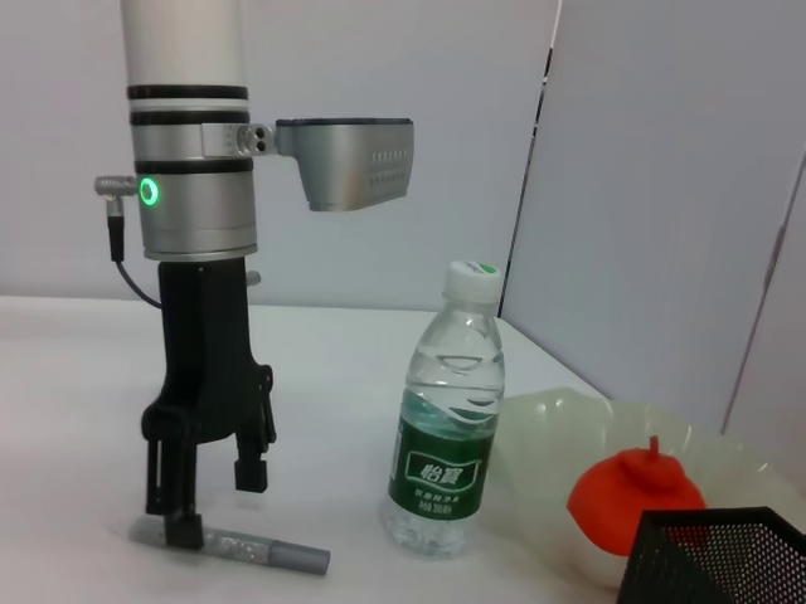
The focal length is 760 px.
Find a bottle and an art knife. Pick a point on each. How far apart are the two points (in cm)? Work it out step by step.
Bottle: pixel (442, 415), depth ≈ 43.8 cm
Art knife: pixel (233, 544), depth ≈ 43.0 cm
Offset across the image ≈ 13.7 cm
Depth offset = 43.8 - 43.0 = 0.8 cm
Straight-line distance = √(offset across the image² + depth offset²) = √(13.7² + 0.8²) = 13.7 cm
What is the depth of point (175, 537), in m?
0.40
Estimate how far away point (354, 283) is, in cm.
91.4
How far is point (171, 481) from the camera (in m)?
0.38
